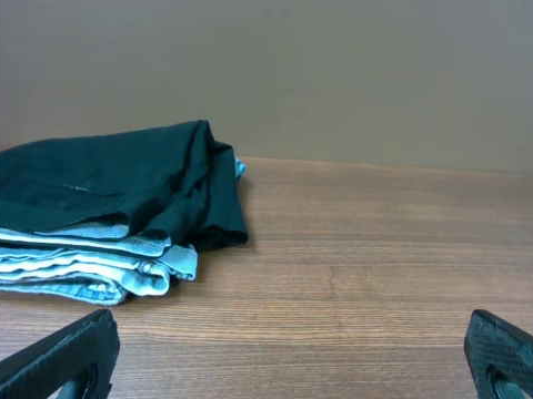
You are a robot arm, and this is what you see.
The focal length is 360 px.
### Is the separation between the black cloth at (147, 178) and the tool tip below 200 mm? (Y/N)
N

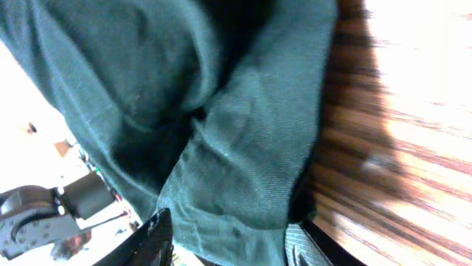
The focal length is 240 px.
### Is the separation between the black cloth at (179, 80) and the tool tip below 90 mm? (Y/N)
Y

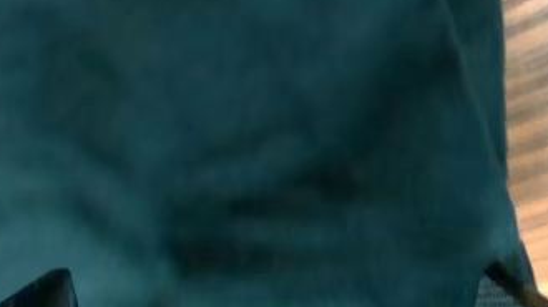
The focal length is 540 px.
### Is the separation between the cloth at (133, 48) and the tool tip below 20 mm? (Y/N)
N

